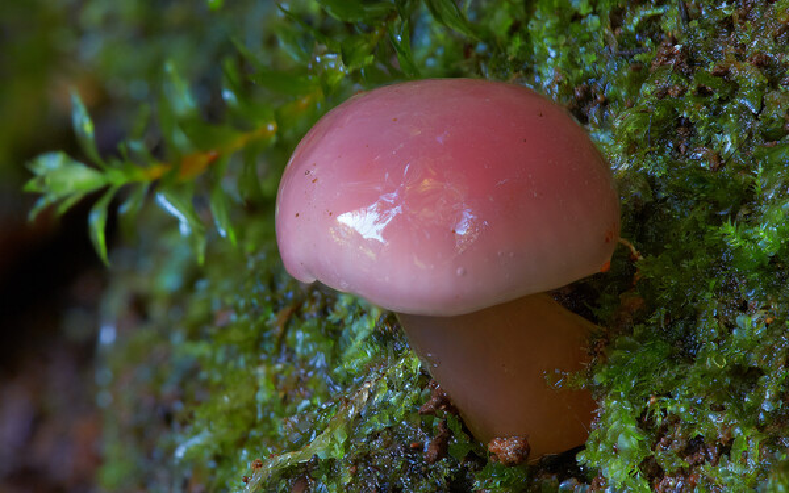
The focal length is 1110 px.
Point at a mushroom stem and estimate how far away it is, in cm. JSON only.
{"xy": [512, 370], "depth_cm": 6.2}
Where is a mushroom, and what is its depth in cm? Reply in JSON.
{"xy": [463, 239], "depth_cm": 5.4}
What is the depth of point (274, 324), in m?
0.082
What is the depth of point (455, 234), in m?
0.054
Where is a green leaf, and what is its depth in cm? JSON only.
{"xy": [221, 205], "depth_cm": 7.9}
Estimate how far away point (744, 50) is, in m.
0.065
